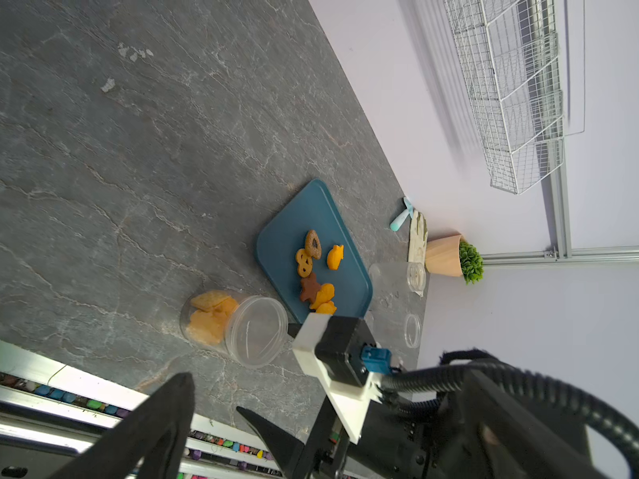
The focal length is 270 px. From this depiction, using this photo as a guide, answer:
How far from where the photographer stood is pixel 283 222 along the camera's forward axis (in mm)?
453

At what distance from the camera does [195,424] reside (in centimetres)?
33.5

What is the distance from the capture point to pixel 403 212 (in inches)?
32.03

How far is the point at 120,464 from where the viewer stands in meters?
0.064

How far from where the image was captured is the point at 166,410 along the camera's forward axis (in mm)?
81

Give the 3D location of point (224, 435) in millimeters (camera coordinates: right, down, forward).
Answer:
(-127, 246, 363)

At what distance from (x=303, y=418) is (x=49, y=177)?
456mm

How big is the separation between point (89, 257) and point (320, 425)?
0.260 meters

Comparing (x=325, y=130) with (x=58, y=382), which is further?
(x=325, y=130)

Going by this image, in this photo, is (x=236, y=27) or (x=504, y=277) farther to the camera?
(x=504, y=277)

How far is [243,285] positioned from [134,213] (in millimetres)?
160

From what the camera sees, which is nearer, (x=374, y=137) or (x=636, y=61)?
(x=636, y=61)

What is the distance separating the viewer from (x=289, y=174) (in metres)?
0.480

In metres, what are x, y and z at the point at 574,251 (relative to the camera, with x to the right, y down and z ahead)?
(0.769, 0.033, 0.806)

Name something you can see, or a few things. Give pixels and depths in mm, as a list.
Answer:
- potted plant [453,257]: 873 mm

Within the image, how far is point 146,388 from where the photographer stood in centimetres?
29.3

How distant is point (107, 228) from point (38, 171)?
6.7 centimetres

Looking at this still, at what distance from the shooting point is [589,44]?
0.468 metres
